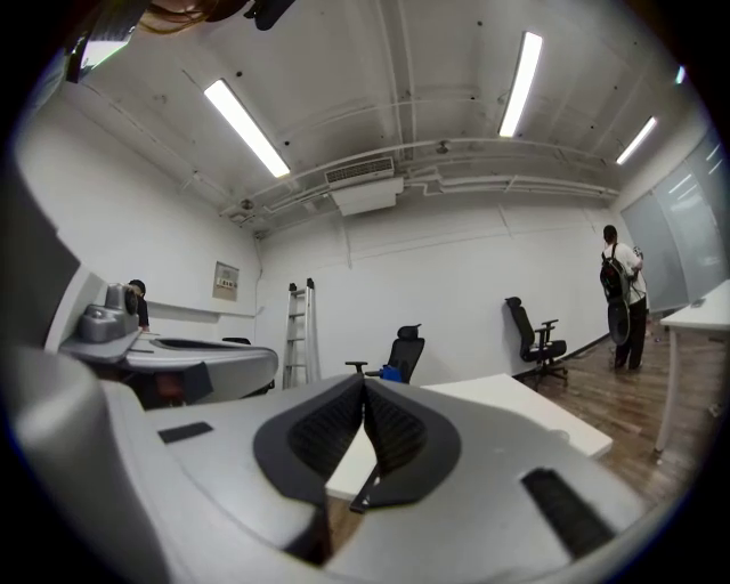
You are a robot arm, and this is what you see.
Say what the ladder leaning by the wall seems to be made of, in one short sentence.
The ladder seems to be made of metal, probably aluminium.

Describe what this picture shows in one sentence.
A fisheye view past a grey and black gripper shows a white-walled room with office chairs, white tables, a stepladder and two people in the background.

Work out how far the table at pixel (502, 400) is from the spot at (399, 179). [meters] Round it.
2.4 m

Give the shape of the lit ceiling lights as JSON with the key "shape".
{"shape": "long, thin rectangle"}

